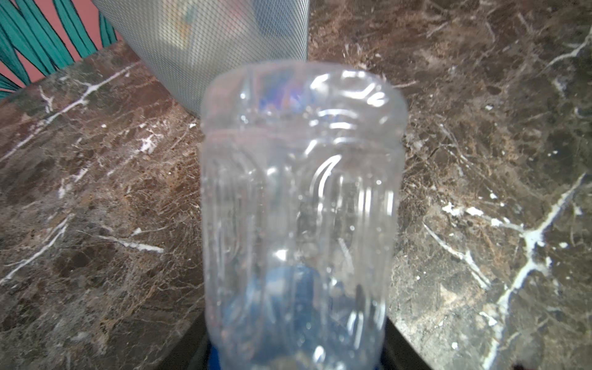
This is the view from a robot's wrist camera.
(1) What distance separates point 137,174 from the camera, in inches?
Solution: 10.6
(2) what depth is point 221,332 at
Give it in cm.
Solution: 7.9
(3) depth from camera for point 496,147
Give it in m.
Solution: 0.243
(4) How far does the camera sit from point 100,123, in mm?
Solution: 308
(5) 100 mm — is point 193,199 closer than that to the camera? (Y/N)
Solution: N.
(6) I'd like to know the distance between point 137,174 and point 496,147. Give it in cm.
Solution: 44.1
